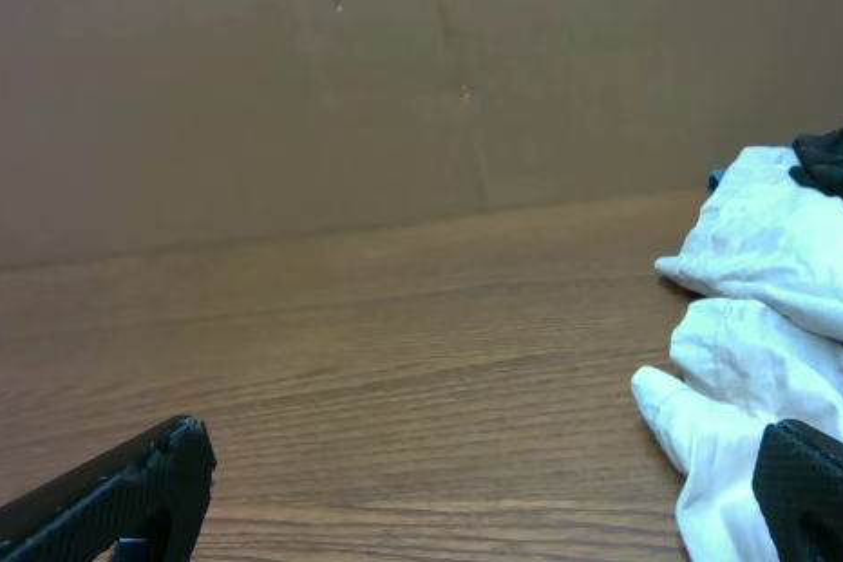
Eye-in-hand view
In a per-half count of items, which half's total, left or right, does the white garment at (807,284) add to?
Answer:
right
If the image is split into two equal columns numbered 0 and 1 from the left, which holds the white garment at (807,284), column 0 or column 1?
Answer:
column 1
